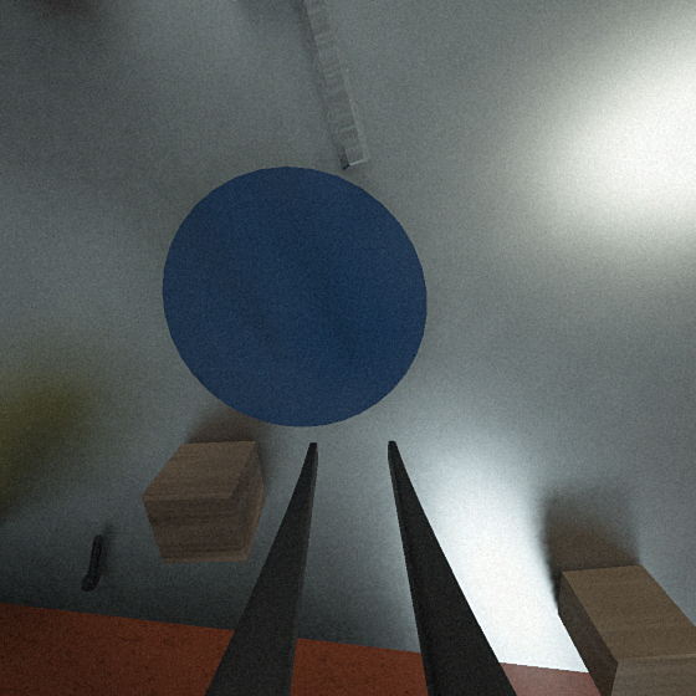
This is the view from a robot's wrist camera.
the surface at [247, 426] distance from viewpoint (cm) ... 14
the bolt at [93, 568] depth value (cm) ... 16
camera-to-coaster at [295, 296] distance (cm) ... 12
the coaster at [295, 296] distance from the surface at [136, 60] (cm) ... 8
depth reading for the cube at [206, 502] (cm) ... 11
viewer distance to the block at [628, 631] (cm) ... 14
the surface at [136, 60] range from camera (cm) ... 10
closer to camera (the surface at [262, 472] vs the surface at [491, 228]) ... surface at [491, 228]
